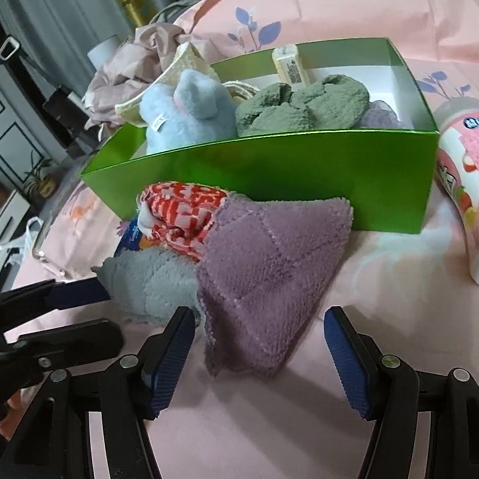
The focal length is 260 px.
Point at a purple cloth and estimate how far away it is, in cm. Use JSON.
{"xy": [272, 256], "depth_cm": 11.6}
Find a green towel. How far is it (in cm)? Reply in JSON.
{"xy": [332, 103], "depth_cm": 14.0}
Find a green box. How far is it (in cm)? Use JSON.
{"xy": [383, 169], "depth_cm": 10.4}
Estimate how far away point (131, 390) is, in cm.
6.2
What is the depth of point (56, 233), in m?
0.28
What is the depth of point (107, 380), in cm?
6.1
